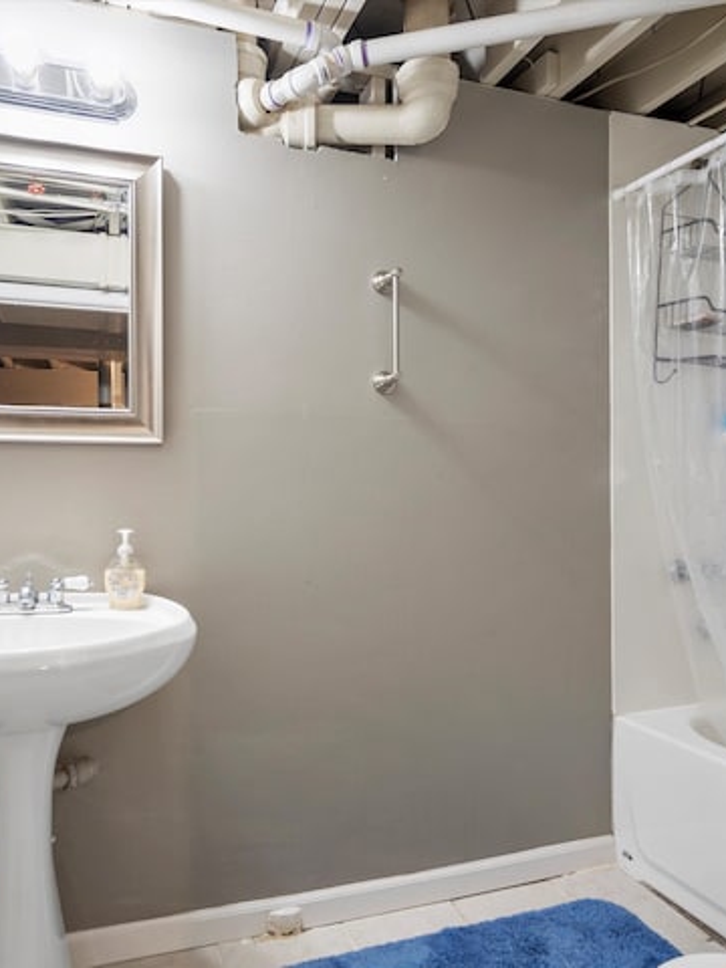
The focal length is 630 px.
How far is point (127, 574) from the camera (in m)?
1.321
